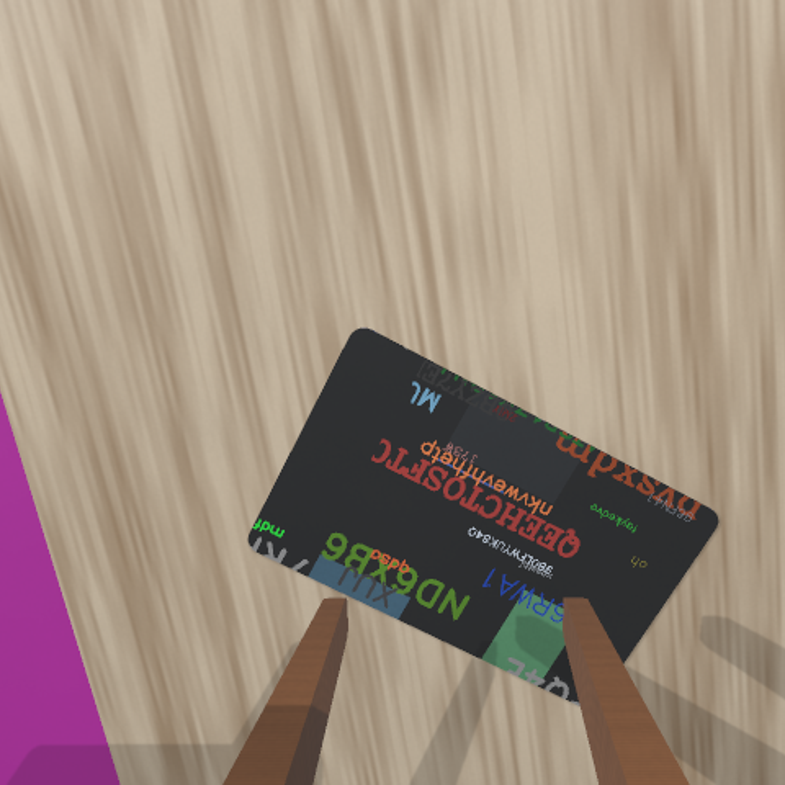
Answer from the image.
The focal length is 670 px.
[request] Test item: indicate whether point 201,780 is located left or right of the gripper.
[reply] Point 201,780? left.
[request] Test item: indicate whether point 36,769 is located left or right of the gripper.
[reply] Point 36,769? left.
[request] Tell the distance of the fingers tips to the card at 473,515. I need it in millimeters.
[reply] Approximately 31 mm.
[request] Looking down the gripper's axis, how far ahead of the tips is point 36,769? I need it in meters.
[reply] Something like 0.032 m.
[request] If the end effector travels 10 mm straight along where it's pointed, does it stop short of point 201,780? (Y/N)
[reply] Y.
